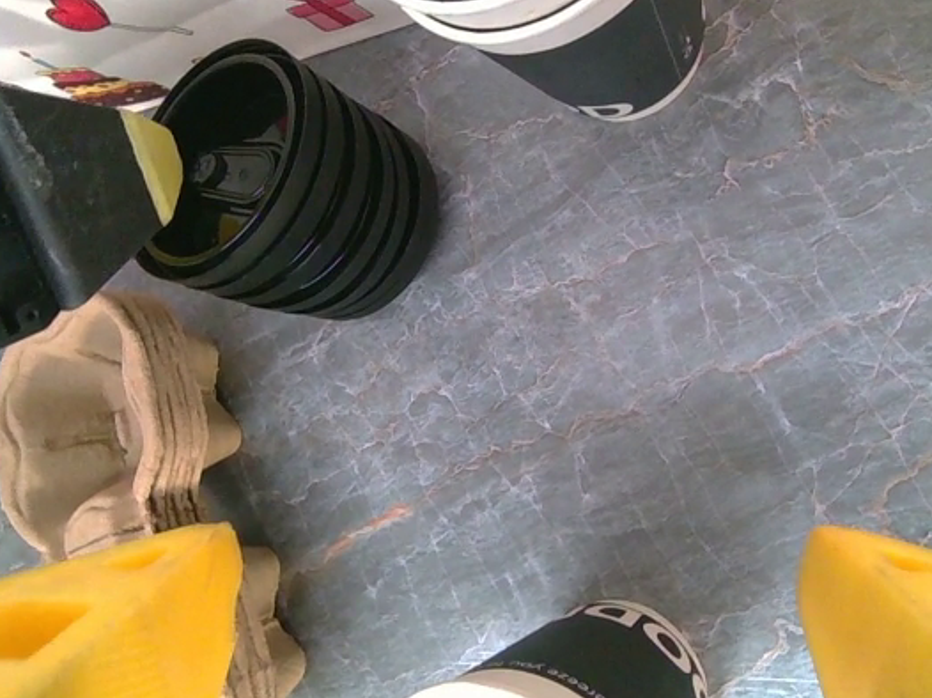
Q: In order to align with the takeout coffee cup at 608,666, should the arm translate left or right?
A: right
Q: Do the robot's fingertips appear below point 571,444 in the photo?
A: yes
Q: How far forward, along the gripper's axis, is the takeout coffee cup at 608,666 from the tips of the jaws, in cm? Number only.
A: 5.8
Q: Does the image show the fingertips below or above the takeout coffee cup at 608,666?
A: above
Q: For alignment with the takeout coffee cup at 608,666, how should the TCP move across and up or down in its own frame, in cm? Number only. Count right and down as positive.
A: 2.4, 10.2
